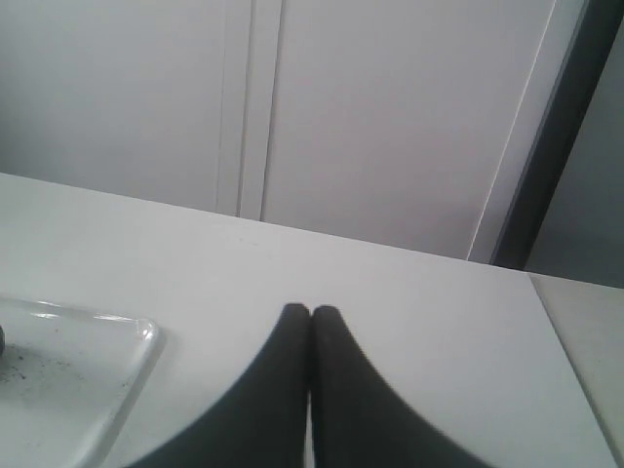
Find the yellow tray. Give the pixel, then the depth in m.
I can't answer that: there isn't a yellow tray in the photo.
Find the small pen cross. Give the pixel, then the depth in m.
I can't spot any small pen cross.
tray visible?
yes
